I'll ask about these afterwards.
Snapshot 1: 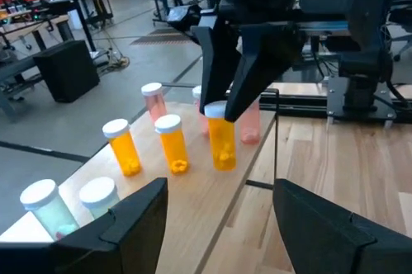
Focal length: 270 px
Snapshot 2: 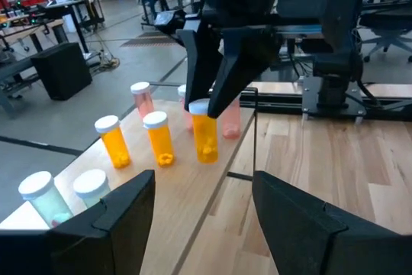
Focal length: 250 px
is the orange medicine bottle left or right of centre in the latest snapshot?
Left.
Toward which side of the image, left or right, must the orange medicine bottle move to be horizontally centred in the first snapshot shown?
Right.
